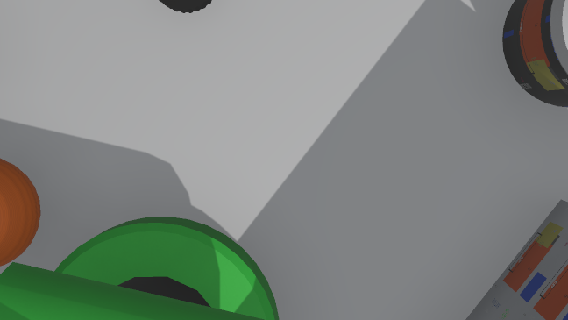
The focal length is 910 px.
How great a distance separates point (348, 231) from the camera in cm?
50.5

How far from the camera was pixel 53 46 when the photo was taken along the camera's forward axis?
505 mm

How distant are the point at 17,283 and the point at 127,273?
11.2 centimetres

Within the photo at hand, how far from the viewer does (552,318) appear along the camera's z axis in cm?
39.4

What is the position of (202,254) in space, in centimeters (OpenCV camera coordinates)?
(-4.2, 4.9, 47.3)

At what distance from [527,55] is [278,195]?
155 millimetres

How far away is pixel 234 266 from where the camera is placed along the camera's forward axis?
1.552 feet

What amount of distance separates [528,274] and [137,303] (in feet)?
0.67

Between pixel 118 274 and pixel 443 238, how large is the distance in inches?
6.94

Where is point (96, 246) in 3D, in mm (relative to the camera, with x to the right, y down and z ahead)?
(-96, 45, 475)

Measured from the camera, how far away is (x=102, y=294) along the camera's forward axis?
1.222 feet

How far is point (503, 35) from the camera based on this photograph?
489 mm

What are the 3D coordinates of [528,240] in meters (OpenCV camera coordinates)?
(0.135, 0.045, 0.500)

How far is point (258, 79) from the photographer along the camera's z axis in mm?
502

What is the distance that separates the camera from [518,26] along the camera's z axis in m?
0.45

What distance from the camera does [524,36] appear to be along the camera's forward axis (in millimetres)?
440
